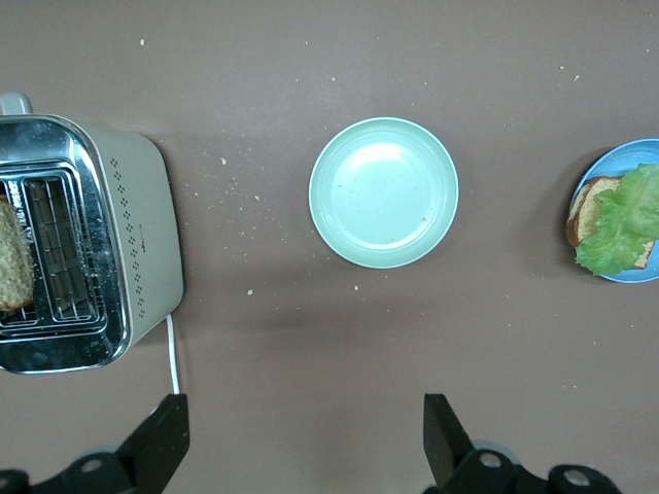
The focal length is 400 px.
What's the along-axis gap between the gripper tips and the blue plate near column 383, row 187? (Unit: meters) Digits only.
0.390

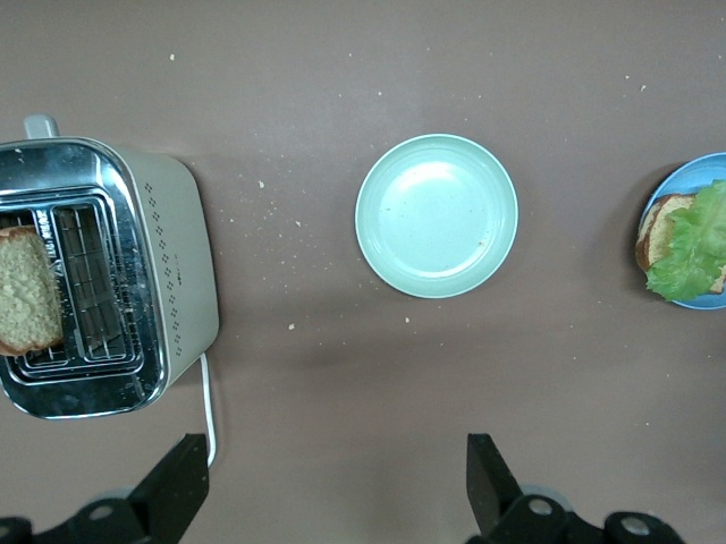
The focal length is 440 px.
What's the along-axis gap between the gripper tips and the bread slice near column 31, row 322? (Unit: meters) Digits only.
0.207

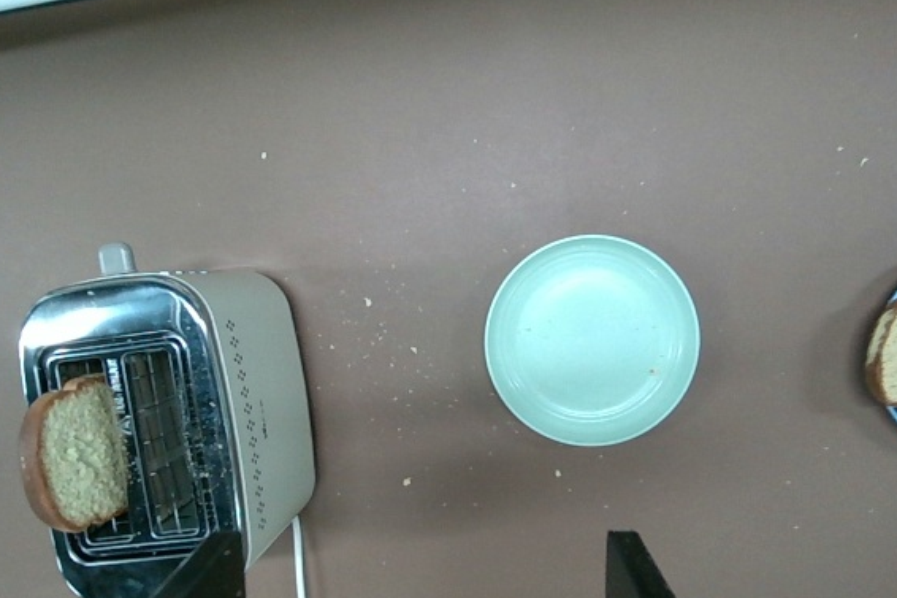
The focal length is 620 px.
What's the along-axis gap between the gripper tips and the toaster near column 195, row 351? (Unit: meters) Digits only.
0.272

